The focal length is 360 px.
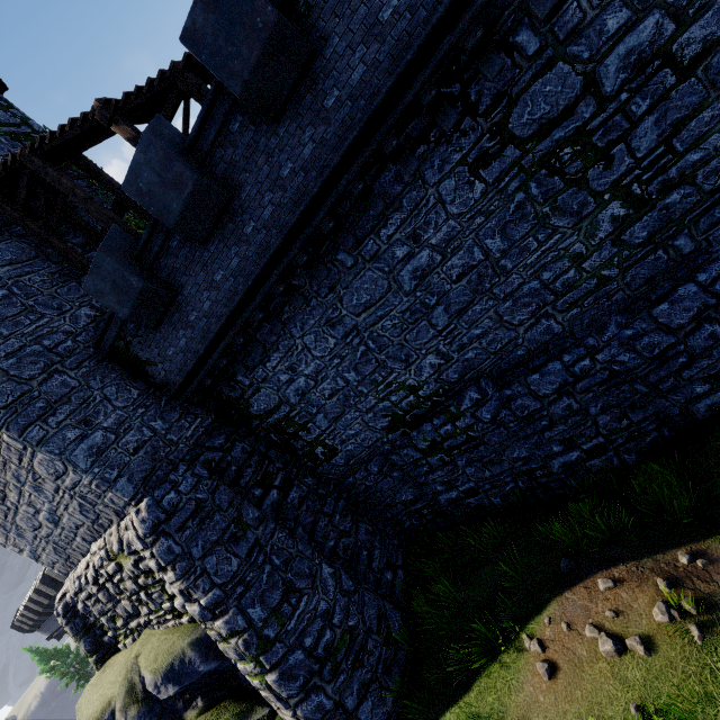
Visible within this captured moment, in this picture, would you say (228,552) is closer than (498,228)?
No

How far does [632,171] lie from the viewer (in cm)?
682

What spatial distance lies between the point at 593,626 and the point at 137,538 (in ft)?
32.4

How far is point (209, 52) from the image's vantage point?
598 cm

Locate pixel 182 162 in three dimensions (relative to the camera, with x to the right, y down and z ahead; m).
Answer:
(-3.44, -3.83, 6.98)

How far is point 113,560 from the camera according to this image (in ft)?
35.0

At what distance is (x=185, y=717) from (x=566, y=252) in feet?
52.0

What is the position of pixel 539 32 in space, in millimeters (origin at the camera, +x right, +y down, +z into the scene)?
(2996, -5476, 6012)

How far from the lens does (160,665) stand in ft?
31.9

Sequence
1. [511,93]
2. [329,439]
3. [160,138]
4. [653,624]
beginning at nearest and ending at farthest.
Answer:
[653,624] < [511,93] < [160,138] < [329,439]

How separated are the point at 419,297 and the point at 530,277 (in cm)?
251

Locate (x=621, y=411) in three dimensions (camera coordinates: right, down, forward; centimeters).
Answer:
(631, 124, 869)

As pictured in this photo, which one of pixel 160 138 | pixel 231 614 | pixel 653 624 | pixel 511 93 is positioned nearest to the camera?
pixel 653 624

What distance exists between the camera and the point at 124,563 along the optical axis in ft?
33.3

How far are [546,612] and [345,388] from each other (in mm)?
6740

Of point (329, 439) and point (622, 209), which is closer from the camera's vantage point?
point (622, 209)

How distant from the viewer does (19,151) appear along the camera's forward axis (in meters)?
9.58

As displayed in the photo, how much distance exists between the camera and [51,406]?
29.7 ft

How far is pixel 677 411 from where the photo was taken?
8.23m

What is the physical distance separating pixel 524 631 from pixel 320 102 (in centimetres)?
1087

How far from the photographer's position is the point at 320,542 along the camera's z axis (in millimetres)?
10727

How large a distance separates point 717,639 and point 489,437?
5219mm

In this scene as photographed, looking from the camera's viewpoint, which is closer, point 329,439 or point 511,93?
point 511,93
